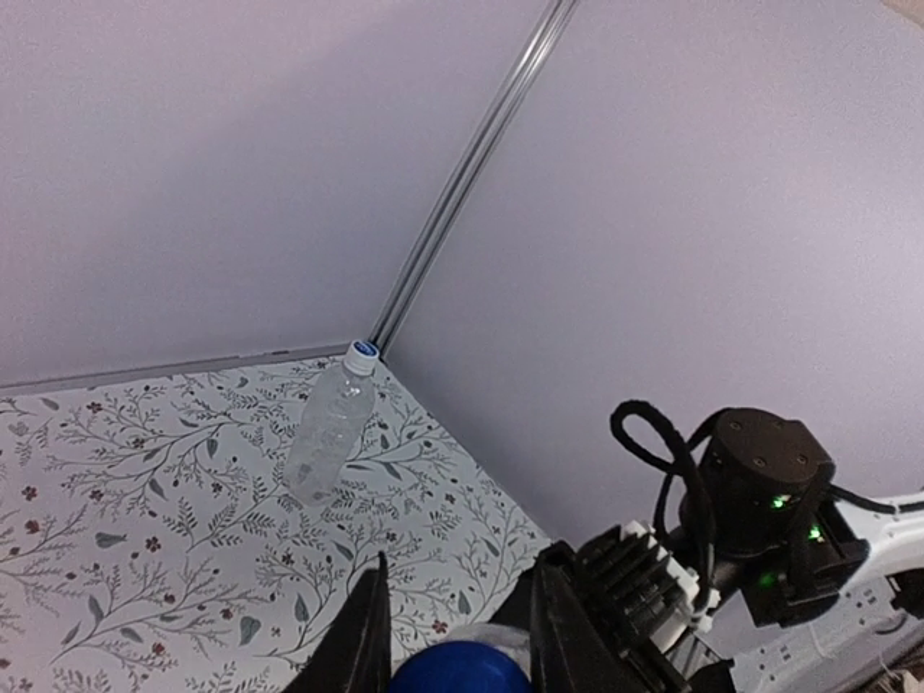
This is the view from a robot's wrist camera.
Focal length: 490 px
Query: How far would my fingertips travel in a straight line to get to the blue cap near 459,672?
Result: About 0.7 inches straight-line.
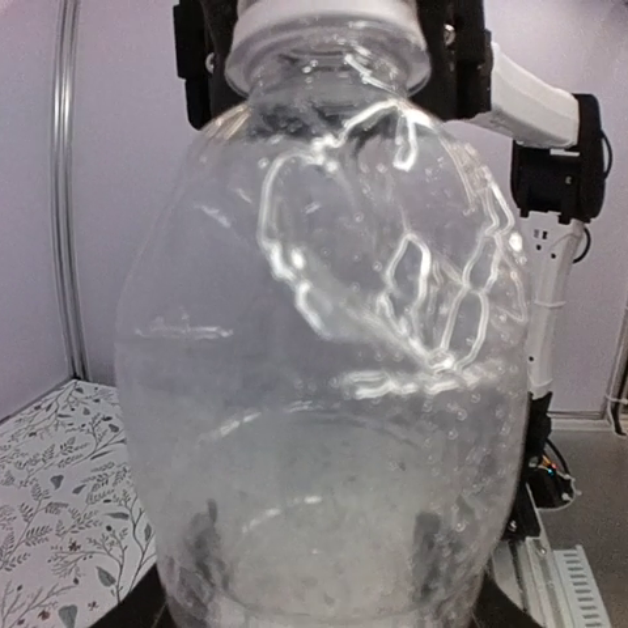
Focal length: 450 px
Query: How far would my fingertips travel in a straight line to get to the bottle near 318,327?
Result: About 2.5 inches straight-line.
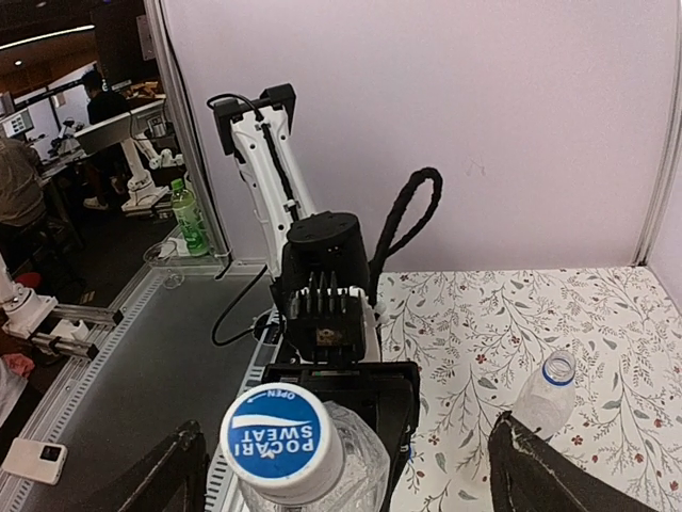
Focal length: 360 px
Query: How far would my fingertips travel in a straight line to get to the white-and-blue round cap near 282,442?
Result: About 0.9 inches straight-line.
